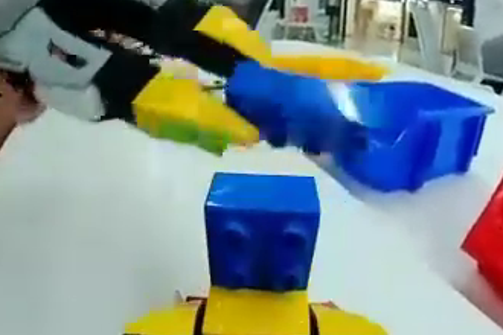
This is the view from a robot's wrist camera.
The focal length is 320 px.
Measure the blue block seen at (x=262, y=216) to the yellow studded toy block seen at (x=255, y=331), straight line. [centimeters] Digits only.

3.5

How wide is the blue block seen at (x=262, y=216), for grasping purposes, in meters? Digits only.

0.031

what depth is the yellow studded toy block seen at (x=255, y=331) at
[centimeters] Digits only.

8.4

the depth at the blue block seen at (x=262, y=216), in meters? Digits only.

0.085

